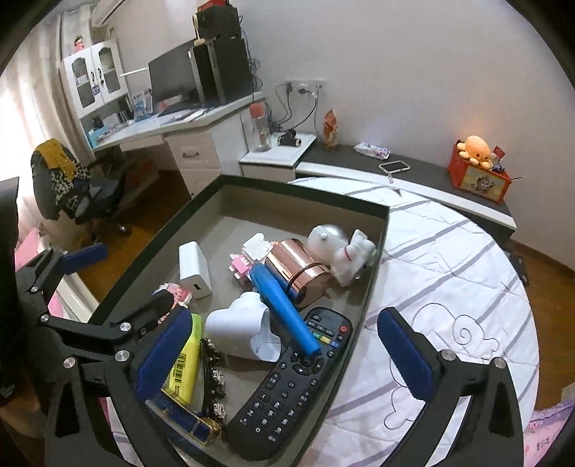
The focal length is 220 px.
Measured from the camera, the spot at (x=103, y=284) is 46 inches away.
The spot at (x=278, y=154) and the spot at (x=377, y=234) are 36 inches apart.
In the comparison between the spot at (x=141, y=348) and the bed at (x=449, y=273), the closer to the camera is the spot at (x=141, y=348).
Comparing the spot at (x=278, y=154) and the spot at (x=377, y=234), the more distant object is the spot at (x=278, y=154).
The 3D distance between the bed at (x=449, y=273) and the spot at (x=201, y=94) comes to 47 inches.
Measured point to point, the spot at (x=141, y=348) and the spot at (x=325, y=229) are 7 inches apart.
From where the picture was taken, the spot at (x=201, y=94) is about 34 inches away.
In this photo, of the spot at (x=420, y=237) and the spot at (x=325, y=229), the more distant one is the spot at (x=420, y=237).
